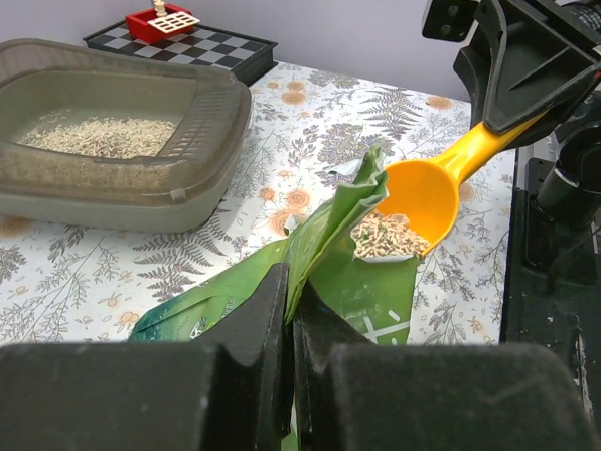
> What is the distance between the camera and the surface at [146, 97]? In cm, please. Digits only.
56.7
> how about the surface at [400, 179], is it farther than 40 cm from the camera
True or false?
False.
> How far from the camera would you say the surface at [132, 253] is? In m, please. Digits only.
0.418
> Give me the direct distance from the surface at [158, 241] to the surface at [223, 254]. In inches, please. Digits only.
3.0
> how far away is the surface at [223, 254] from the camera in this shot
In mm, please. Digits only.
420
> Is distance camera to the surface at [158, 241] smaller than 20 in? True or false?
True.
